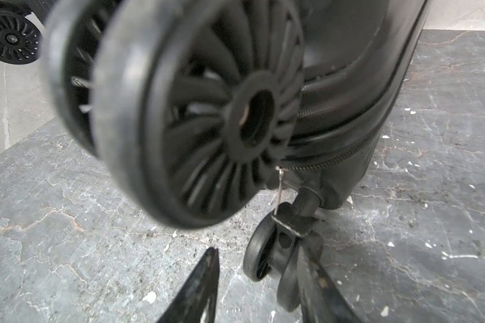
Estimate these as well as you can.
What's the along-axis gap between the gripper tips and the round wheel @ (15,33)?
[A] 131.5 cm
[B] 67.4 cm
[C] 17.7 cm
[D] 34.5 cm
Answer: [C] 17.7 cm
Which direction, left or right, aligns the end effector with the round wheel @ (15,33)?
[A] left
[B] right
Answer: [A] left
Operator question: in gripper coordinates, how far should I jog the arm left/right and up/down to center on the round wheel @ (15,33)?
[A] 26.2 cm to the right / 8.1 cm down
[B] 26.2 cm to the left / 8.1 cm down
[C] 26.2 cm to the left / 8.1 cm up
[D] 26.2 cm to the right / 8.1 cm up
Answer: [C] 26.2 cm to the left / 8.1 cm up
